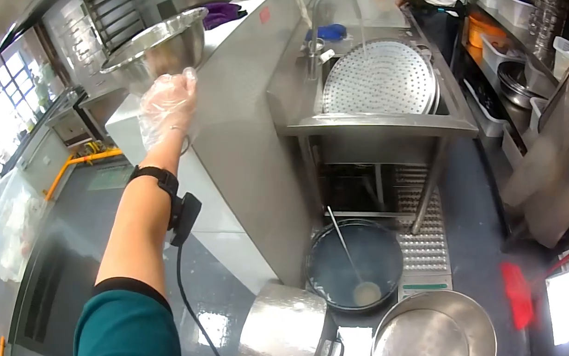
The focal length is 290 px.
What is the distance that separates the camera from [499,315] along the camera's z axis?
109.3 cm

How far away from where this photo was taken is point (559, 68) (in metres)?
0.62

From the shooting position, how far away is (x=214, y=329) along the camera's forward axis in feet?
4.14

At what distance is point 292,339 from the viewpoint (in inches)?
30.89

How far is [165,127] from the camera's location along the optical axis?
40.2 cm

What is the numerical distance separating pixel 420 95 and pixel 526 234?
2.566 ft

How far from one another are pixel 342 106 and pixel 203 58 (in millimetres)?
758

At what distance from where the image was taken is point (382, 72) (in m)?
1.10

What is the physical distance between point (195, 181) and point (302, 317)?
0.60 m

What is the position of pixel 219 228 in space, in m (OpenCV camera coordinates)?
(-0.249, 0.183, 1.037)

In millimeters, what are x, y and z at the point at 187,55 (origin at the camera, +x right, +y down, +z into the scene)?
(-192, -236, 487)

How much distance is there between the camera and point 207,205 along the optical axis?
1.05 m

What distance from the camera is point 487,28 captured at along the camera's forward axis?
1601 mm

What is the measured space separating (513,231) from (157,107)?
1532mm

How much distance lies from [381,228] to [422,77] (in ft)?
2.65

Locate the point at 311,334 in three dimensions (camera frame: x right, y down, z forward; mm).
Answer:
(73, 490, 794)

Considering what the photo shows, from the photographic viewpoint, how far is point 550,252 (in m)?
0.83

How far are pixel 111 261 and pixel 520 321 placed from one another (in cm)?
164.2
